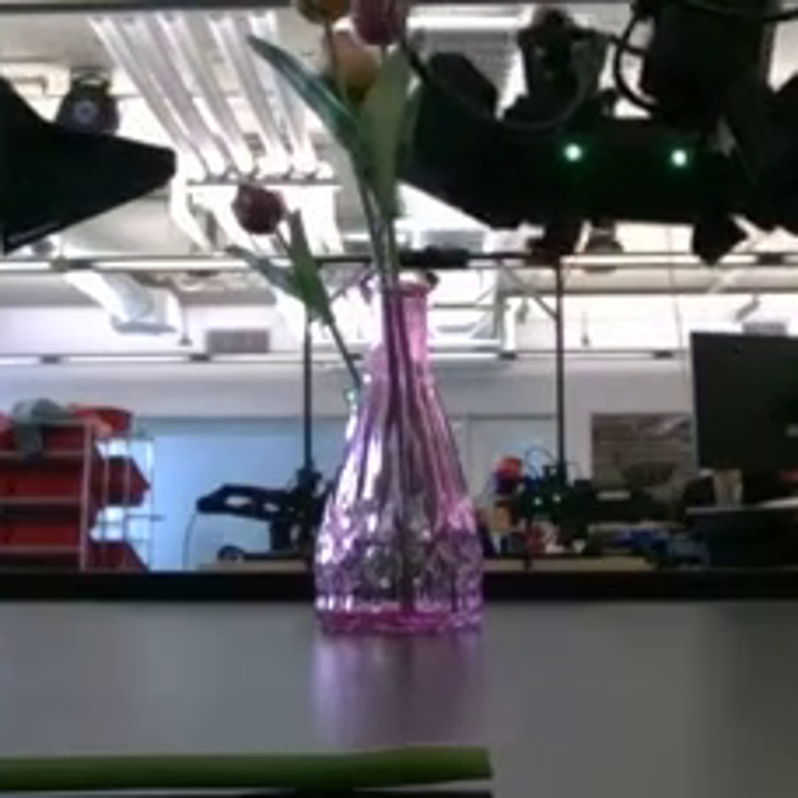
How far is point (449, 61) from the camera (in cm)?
57.6
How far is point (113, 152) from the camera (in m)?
0.454
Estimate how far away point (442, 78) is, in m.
0.576
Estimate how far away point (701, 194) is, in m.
0.575
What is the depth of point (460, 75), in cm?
57.3
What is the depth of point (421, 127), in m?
0.578
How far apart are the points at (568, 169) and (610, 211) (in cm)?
3.2
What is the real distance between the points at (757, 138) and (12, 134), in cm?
33.2
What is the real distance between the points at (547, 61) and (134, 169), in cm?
25.8
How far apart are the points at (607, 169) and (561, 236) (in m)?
0.104
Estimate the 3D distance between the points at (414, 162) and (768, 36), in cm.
19.2
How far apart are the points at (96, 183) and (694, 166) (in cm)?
29.7
